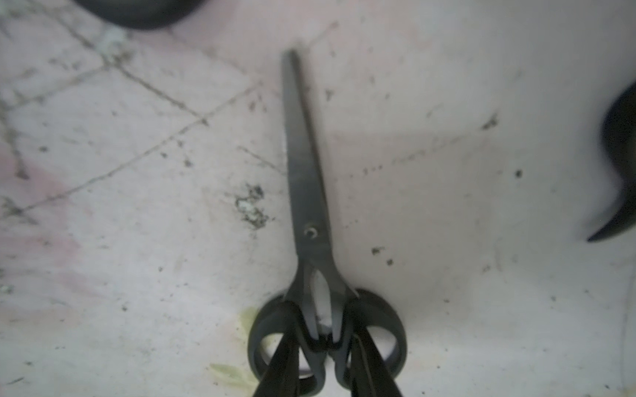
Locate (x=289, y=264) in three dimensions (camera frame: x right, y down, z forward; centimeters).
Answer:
(-0.9, 1.9, 7.9)

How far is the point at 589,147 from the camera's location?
60 mm

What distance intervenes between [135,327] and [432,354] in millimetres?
117

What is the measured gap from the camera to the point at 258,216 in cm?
7.0

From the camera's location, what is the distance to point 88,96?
56mm

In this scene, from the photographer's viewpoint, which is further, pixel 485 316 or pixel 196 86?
pixel 485 316

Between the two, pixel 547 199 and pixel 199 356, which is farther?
pixel 199 356

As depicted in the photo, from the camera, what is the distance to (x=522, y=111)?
0.056 meters

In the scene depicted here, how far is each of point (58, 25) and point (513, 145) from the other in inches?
3.99

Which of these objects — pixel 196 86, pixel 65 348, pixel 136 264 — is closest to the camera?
pixel 196 86

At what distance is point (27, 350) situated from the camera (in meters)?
0.101

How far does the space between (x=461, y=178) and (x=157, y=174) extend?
0.258 ft

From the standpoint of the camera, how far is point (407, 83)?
5.4 centimetres

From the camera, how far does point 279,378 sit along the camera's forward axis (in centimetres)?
6.9

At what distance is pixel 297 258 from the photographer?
77 millimetres

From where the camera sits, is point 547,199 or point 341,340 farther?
point 341,340

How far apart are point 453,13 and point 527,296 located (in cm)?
8.8

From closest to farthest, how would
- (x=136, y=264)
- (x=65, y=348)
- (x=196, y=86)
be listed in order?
(x=196, y=86) → (x=136, y=264) → (x=65, y=348)

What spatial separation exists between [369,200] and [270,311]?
50 mm

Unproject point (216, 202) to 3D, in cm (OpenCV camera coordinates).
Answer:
(-2.8, 0.1, 6.8)

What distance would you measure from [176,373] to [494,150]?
0.141 m

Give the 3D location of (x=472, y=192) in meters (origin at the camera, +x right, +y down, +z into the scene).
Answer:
(0.041, -0.001, 0.066)

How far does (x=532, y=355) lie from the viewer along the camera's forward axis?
0.332 feet
